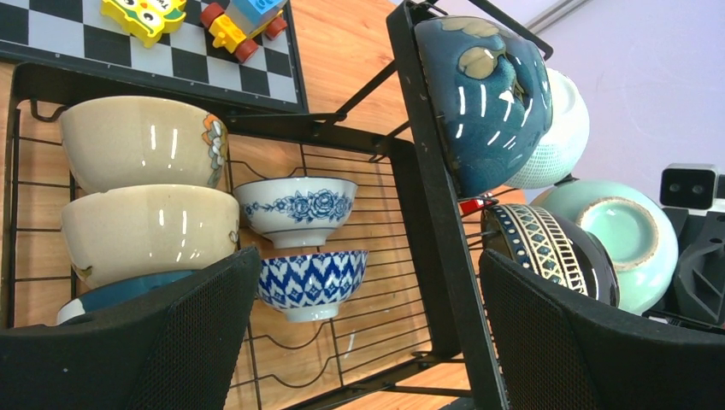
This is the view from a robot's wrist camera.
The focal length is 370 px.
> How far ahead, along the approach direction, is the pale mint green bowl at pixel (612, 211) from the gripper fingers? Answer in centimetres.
Looks like 9.0 cm.
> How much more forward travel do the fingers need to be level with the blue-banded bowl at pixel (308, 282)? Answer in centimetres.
Close to 6.3 cm.
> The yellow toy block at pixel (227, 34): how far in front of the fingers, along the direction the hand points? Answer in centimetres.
Around 31.0 cm forward.
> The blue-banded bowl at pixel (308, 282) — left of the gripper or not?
Yes.
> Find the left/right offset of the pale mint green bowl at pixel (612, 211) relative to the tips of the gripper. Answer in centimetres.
Something like 17.5 cm right.
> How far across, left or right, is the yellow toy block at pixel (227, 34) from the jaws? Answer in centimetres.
It's 15.6 cm left.
